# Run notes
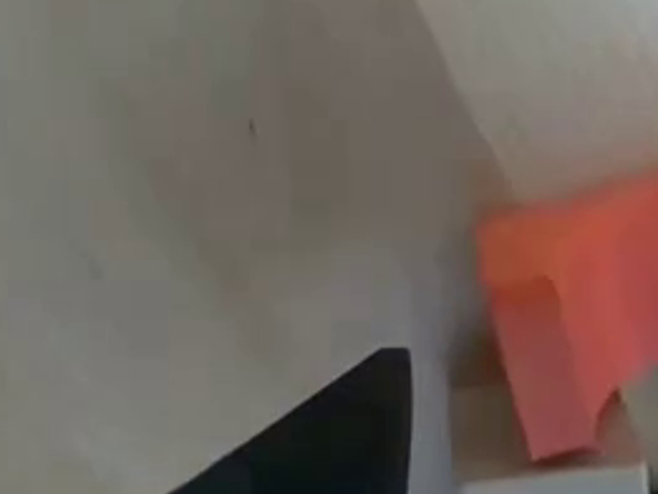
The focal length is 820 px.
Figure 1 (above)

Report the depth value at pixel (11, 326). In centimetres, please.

15.5 cm

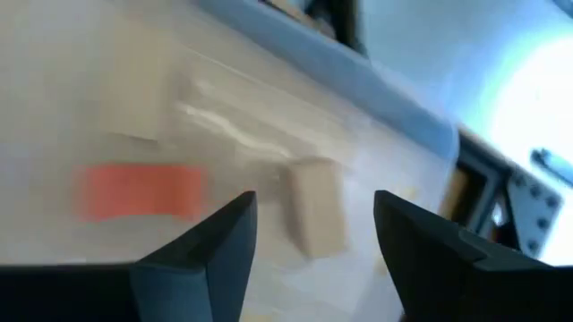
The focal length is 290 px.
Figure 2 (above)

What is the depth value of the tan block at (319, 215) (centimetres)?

19.1 cm

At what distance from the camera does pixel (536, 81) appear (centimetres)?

26.2 cm

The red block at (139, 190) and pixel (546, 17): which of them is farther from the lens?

pixel (546, 17)

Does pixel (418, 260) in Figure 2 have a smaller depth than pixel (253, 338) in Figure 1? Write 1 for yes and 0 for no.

1

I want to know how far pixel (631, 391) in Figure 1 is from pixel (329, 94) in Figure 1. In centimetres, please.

7.7 cm

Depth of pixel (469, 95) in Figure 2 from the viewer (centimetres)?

24.2 cm

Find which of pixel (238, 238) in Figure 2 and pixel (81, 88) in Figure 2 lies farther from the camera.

pixel (81, 88) in Figure 2

